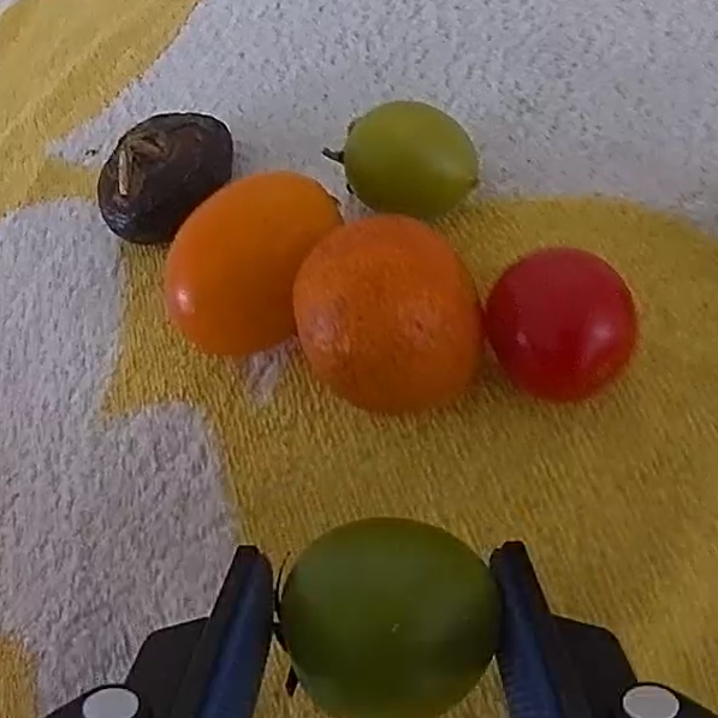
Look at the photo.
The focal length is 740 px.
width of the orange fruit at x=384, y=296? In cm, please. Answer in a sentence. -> My estimate is 3.3 cm.
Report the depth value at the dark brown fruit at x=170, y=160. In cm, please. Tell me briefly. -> Estimated at 18.2 cm.
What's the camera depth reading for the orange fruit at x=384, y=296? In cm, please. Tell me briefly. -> Close to 12.9 cm.
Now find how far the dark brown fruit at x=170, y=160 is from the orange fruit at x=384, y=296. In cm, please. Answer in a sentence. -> That's roughly 8.7 cm.
